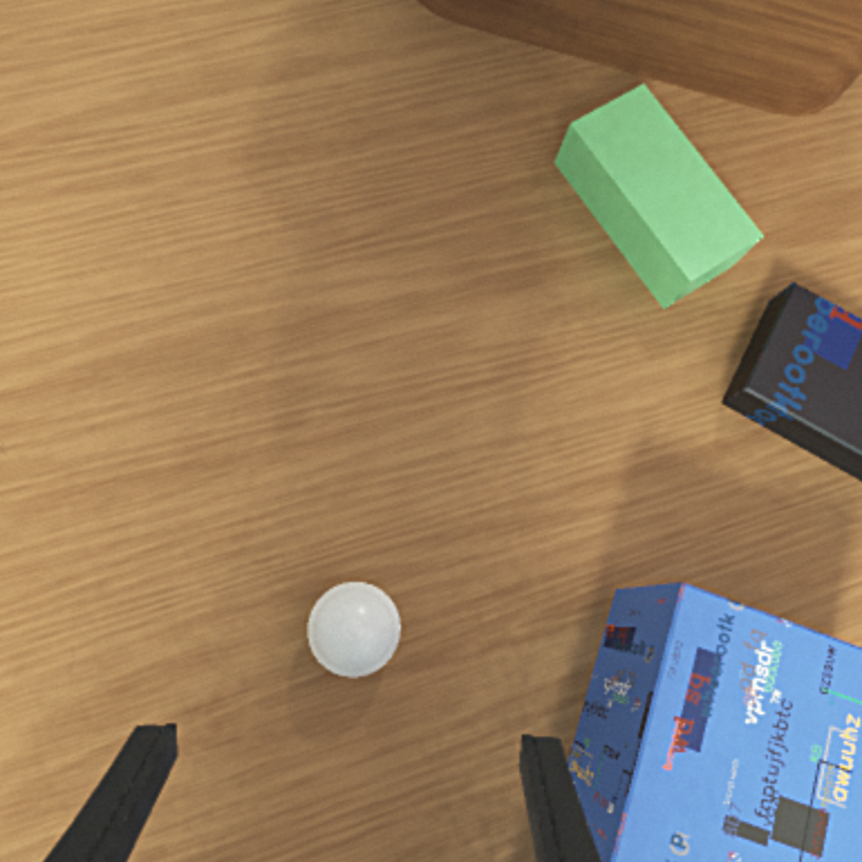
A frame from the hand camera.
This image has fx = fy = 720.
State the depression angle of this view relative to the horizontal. 75°.
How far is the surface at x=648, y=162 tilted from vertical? 90°.
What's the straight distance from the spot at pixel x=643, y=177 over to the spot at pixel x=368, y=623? 17.0cm.
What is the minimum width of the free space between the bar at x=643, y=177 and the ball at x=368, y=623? 13.9cm.
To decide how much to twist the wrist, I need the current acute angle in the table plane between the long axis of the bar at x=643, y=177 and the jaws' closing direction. 54°.
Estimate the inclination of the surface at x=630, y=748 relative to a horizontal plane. 89°.
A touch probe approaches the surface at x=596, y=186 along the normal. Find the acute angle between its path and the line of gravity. 90°.
